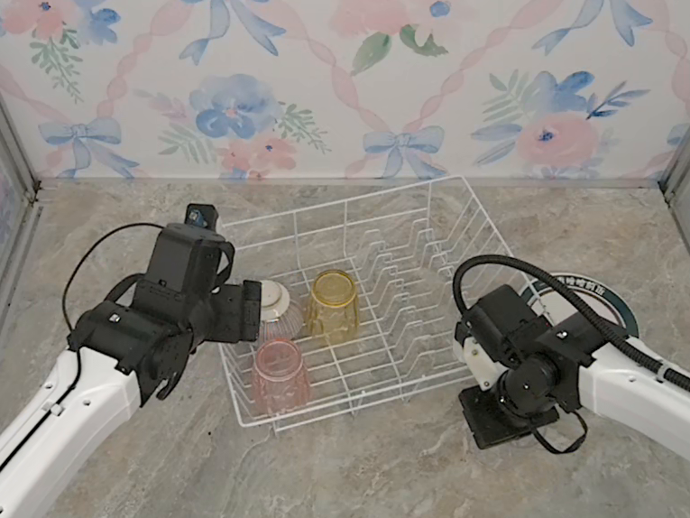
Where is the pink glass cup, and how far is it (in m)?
(280, 383), 0.871 m
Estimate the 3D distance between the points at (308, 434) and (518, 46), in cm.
67.3
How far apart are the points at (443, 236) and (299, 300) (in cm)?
29.3
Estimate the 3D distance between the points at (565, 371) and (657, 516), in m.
0.410
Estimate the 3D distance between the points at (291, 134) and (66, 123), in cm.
39.3
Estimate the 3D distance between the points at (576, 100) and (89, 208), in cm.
86.0
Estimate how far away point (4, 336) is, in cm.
103.9
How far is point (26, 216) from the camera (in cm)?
123.5
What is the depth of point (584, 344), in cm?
60.4
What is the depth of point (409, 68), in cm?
107.9
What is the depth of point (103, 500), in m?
0.873
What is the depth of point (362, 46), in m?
1.059
